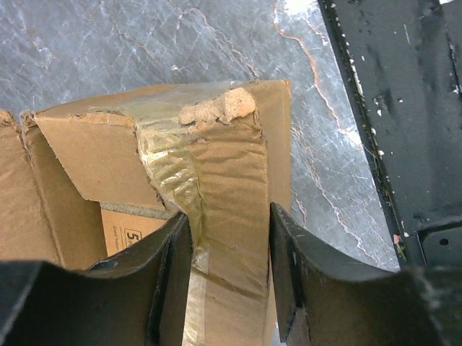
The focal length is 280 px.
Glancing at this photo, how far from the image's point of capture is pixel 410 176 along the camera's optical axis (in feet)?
0.727

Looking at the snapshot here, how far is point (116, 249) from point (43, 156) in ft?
0.224

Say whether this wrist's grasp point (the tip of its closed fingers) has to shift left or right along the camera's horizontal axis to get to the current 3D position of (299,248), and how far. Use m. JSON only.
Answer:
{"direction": "right", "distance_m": 0.021}

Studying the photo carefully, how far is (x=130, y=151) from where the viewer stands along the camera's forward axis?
127 mm

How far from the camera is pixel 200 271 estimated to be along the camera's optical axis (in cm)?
14.3

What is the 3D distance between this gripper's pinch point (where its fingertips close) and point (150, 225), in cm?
4.8

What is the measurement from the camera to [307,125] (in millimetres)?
231

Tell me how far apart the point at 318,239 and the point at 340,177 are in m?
0.155

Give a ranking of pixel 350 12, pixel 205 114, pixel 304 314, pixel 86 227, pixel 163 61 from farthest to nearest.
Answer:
pixel 163 61
pixel 350 12
pixel 86 227
pixel 205 114
pixel 304 314

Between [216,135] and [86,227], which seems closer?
[216,135]

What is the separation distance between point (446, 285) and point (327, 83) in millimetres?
208

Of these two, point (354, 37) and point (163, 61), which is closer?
point (354, 37)

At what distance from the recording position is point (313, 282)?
6.7 centimetres

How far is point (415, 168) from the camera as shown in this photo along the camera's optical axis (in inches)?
8.61

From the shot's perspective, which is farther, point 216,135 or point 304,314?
point 216,135

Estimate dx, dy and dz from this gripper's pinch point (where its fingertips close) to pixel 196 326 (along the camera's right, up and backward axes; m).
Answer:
(-0.019, -0.065, -0.005)

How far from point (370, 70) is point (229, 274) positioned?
0.176m

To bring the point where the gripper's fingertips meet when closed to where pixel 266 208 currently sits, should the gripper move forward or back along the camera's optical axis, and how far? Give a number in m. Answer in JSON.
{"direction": "back", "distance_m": 0.029}

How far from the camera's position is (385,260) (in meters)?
0.251

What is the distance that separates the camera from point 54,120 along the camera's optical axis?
0.414ft

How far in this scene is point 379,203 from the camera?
0.237 metres

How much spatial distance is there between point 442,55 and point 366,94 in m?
0.052

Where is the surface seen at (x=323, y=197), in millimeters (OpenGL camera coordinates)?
(77, -20, -247)

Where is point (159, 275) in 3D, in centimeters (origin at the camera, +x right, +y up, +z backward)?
(-2.2, -2.9, -8.1)

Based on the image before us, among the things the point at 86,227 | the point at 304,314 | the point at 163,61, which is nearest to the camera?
the point at 304,314

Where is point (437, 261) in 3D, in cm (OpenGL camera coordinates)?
(16.5, -7.2, -22.9)

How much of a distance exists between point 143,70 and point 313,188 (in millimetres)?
185
